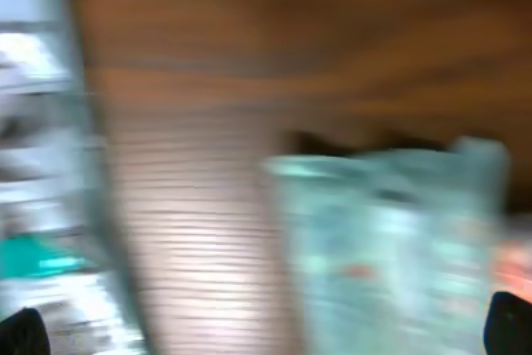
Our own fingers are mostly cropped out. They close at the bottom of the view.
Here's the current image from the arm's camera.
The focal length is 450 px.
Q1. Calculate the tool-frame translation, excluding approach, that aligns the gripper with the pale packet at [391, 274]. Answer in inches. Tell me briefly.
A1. The gripper should go 2.4 inches right and 2.1 inches down.

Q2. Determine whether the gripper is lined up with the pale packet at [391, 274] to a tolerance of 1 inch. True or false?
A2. False

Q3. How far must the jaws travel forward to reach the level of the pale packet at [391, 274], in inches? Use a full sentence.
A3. Measured along the approach axis, the fingertips are short of the pale packet at [391, 274] by 3.7 inches.

